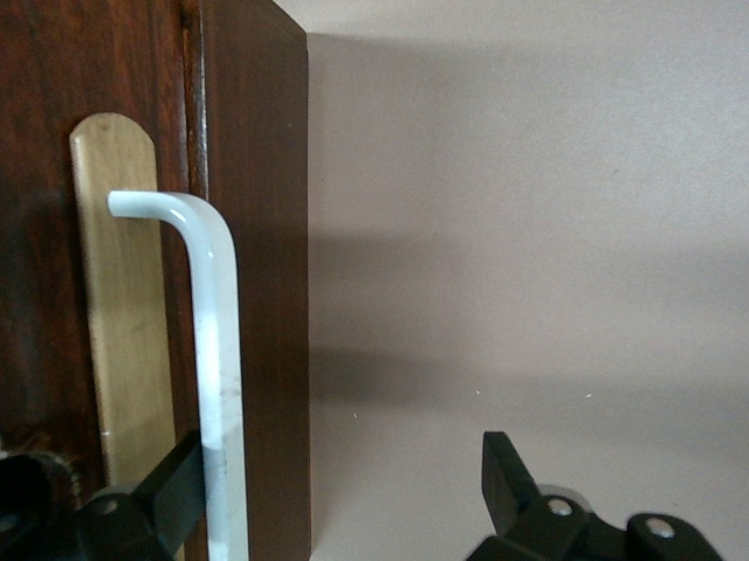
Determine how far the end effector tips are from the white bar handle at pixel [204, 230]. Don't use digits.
ten centimetres

